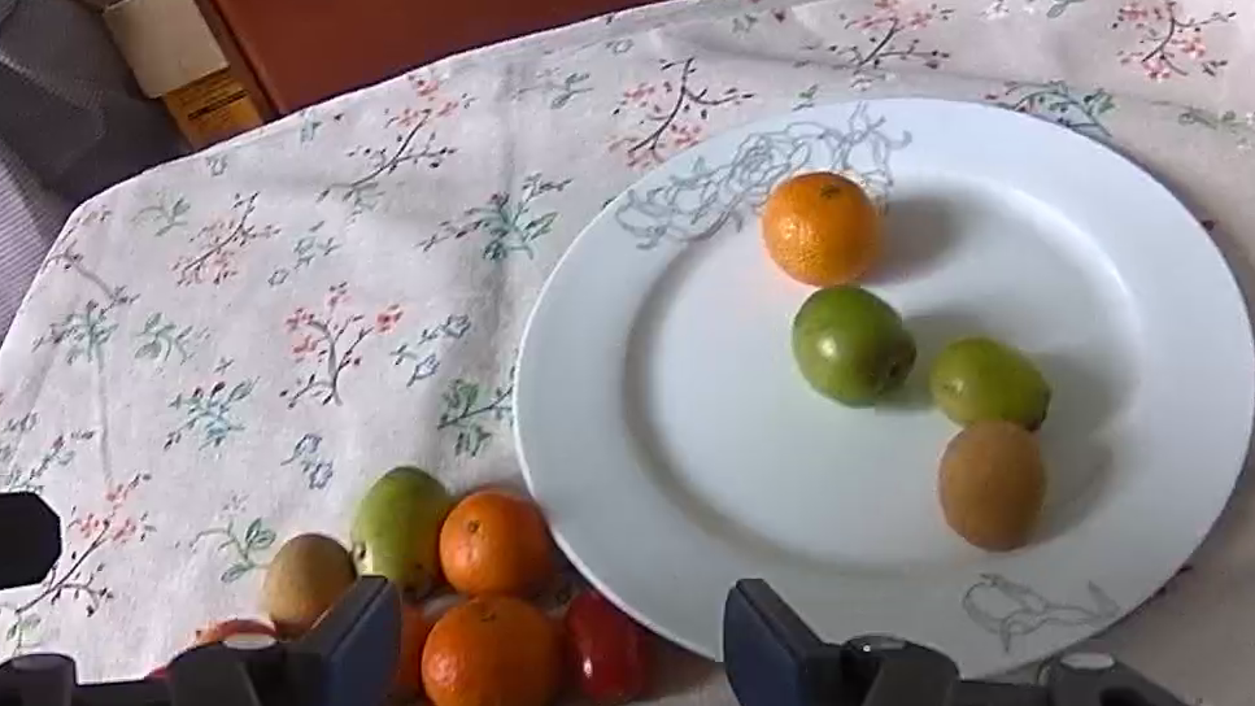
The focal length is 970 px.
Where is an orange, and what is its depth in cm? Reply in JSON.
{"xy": [818, 222], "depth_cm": 25.7}
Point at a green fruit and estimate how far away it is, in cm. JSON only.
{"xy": [854, 351], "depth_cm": 22.6}
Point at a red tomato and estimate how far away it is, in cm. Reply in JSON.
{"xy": [609, 649], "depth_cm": 20.8}
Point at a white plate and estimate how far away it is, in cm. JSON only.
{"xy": [682, 457], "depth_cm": 24.8}
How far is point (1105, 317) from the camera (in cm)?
23.1
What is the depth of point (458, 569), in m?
0.232
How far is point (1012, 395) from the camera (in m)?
0.207
